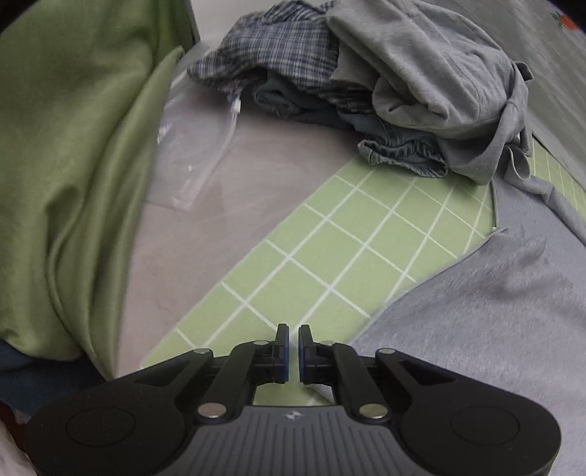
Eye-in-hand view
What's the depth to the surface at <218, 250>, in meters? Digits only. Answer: 0.199
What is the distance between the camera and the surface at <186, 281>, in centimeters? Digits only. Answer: 18.7
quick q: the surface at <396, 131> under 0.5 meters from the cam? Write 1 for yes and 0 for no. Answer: 1
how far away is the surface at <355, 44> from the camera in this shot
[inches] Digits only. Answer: 7.3
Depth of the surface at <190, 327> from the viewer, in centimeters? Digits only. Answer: 17.3
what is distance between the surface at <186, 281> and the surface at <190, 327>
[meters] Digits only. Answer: 0.034
